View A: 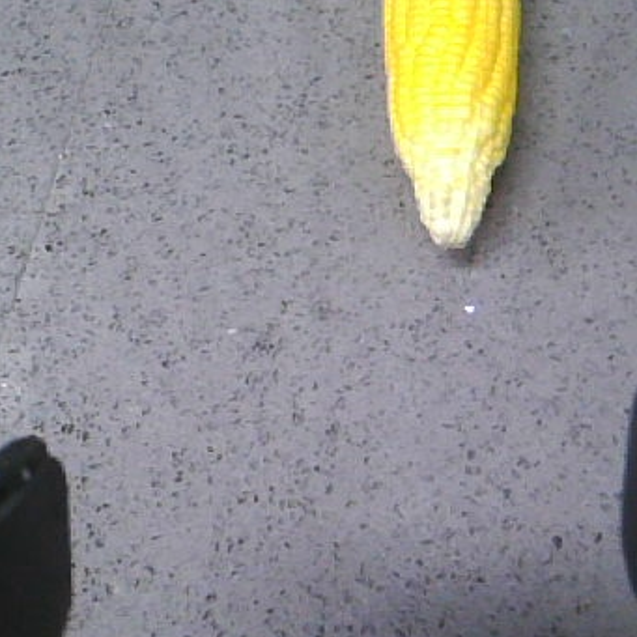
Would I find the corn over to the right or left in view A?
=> right
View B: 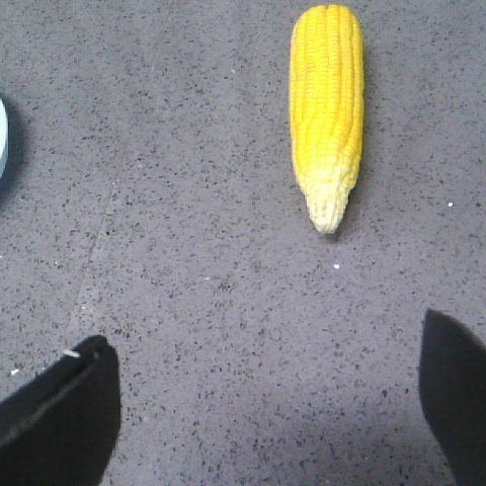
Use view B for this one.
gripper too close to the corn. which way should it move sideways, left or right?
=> left
